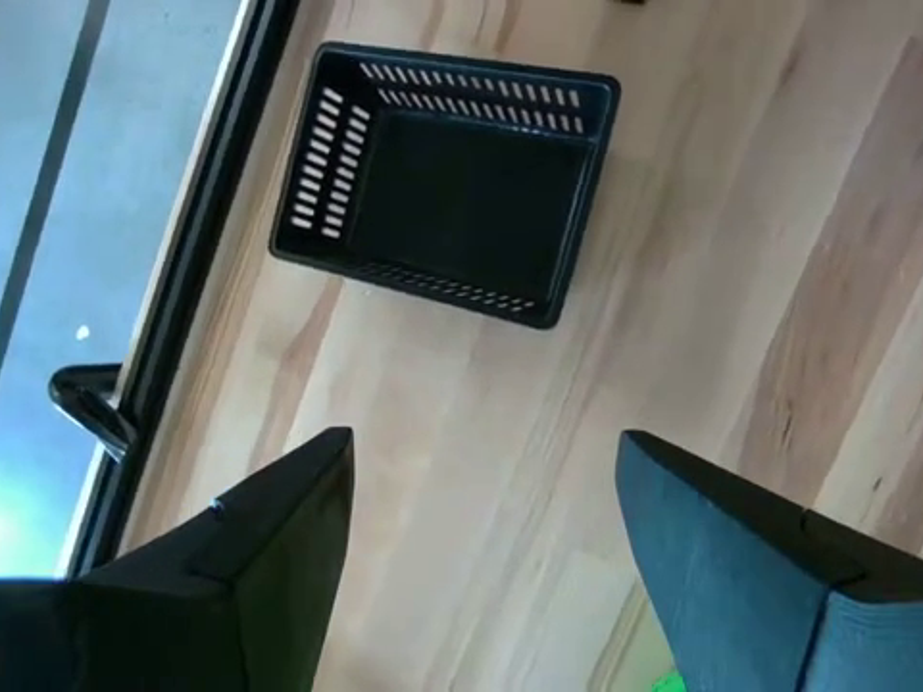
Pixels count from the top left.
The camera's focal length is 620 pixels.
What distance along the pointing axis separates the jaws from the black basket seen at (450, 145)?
Roughly 10.7 inches.
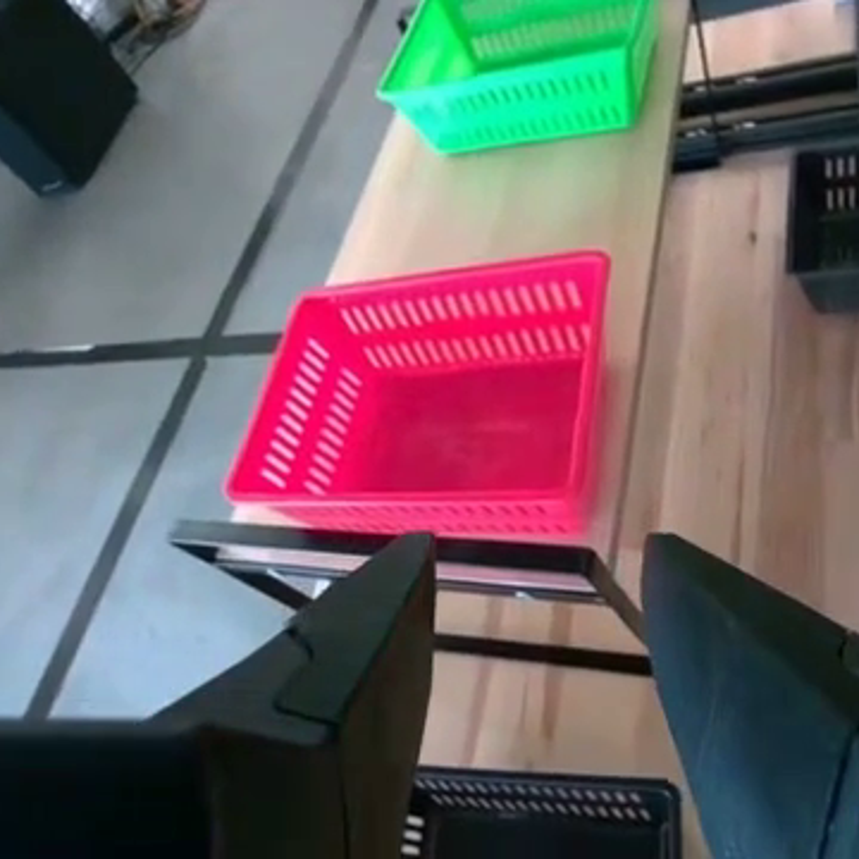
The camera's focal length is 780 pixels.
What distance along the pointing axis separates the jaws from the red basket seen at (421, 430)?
Roughly 10.1 inches.
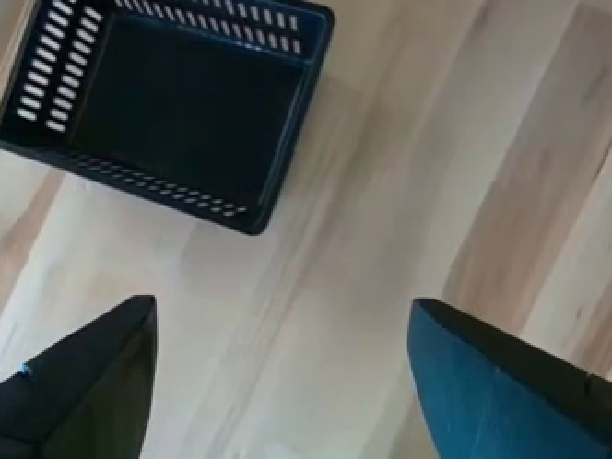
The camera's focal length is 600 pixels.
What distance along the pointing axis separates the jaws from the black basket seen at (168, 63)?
Roughly 10.6 inches.
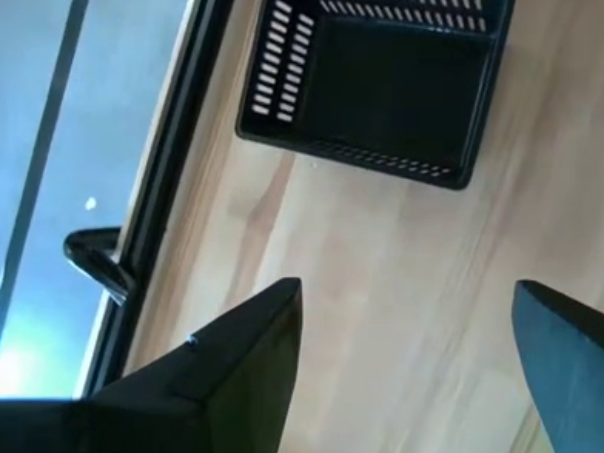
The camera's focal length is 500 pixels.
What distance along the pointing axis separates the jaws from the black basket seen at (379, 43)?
Roughly 10.7 inches.
